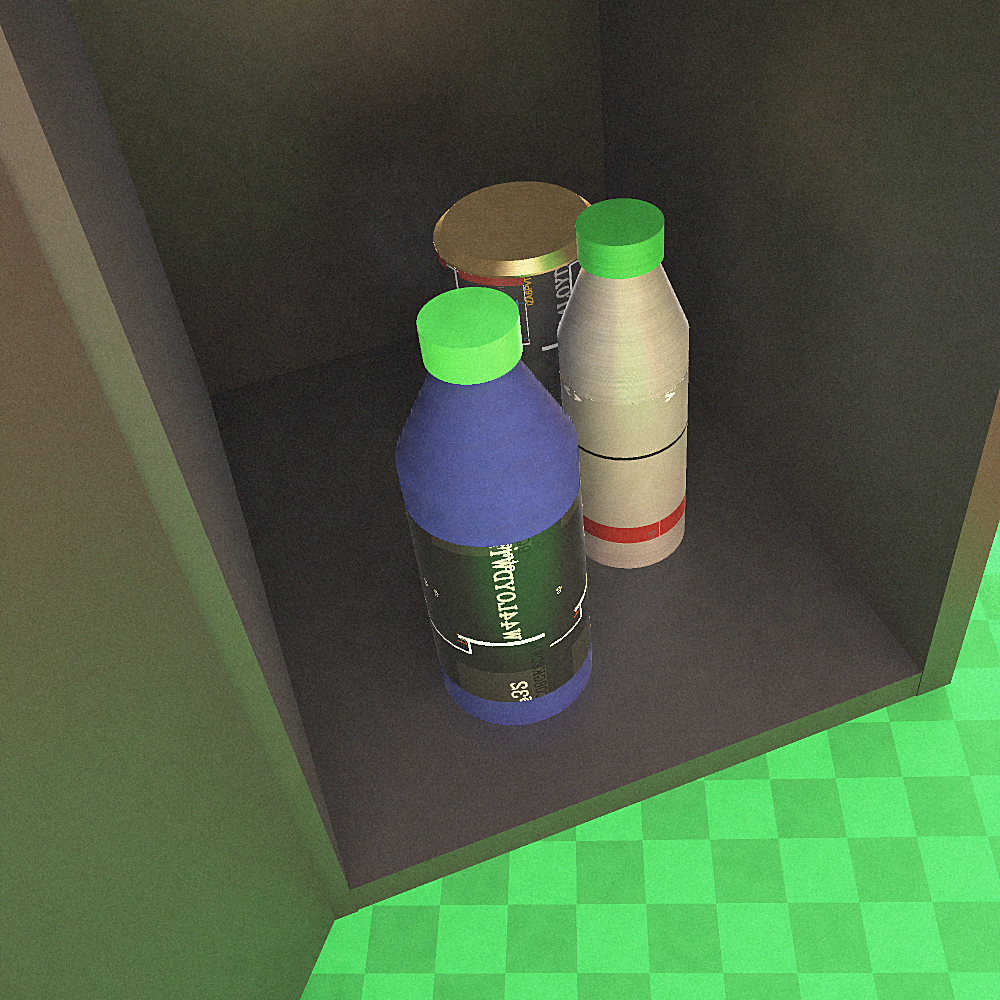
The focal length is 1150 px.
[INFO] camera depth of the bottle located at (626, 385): 41.0 centimeters
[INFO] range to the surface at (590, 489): 45.5 centimeters
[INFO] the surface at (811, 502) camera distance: 47.4 centimeters
